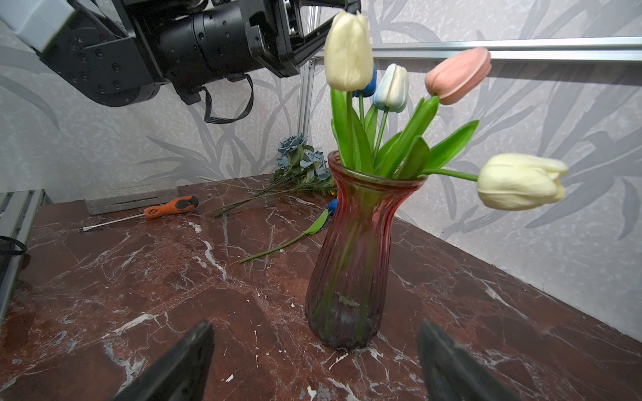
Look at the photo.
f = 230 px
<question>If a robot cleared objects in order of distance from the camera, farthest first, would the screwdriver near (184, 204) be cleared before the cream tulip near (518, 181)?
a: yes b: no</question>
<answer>a: yes</answer>
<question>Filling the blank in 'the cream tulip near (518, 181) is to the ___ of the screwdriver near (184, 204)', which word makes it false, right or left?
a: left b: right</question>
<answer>a: left</answer>
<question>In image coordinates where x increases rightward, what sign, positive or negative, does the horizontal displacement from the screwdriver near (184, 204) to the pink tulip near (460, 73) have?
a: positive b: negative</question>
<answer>a: positive</answer>
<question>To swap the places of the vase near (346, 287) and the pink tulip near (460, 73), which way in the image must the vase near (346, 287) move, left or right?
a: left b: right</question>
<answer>b: right</answer>
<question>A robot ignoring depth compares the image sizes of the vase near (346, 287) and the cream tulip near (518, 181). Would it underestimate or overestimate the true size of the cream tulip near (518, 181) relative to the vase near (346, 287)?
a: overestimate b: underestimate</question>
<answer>a: overestimate</answer>
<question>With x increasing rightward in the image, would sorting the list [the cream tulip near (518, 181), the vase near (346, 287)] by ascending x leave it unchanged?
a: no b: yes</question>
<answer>a: no</answer>
